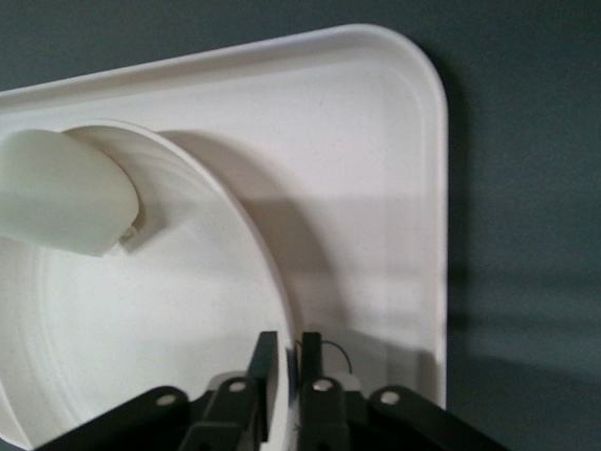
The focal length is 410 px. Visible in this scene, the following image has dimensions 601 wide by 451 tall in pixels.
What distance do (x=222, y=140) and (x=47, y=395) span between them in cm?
17.9

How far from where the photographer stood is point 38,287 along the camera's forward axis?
9.23 inches

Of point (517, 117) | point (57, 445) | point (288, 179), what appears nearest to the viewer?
point (57, 445)

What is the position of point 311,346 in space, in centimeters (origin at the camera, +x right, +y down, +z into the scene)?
(0.4, 4.4, 14.7)

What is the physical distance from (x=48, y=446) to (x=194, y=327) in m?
0.098

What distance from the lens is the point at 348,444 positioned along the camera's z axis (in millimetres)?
89

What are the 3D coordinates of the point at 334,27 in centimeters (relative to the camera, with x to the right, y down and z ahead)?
(1.3, -7.4, 15.0)

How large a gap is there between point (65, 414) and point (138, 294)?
89 mm

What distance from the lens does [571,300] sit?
13.1cm

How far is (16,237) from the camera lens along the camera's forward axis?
0.554 ft

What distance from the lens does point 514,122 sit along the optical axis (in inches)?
5.18

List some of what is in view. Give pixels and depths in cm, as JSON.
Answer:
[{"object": "bun", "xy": [53, 190], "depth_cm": 16.3}, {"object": "plate", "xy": [95, 323], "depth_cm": 22.1}, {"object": "tray", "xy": [366, 176], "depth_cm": 15.4}]

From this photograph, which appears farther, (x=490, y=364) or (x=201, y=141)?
(x=201, y=141)

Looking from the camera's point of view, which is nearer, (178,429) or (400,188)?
(178,429)

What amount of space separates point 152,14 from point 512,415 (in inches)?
8.95

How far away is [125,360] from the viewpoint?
8.47 inches

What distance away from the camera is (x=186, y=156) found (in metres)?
0.165

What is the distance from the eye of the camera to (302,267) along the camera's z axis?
170 millimetres
